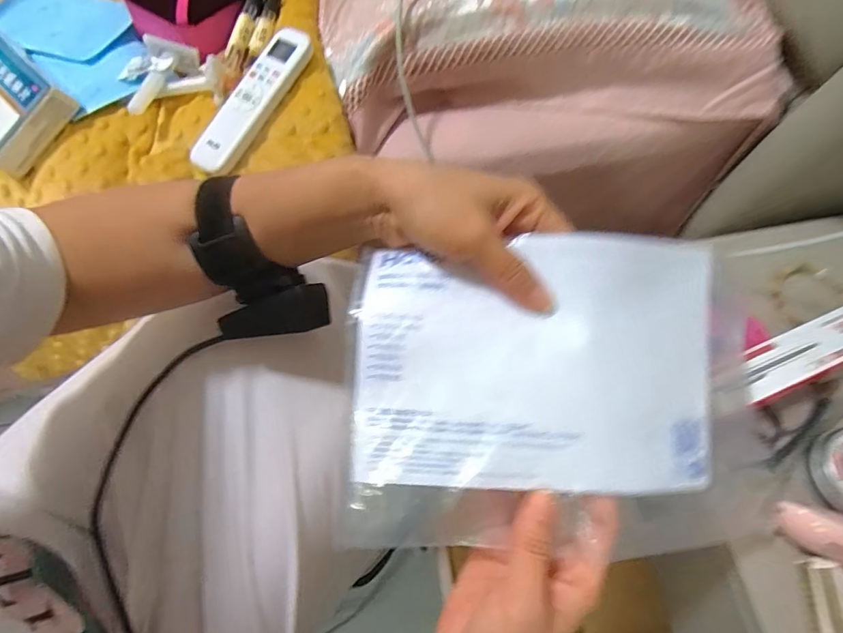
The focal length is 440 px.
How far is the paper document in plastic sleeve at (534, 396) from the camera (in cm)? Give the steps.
Edge pixels: (350, 476), (775, 476)
True size ≈ 24.2 cm
Size in the image = 775 − 350 = 425 px
Distance from the camera = focal length × true size / size in the image = 440 × 24.2 / 425 = 25.1 cm
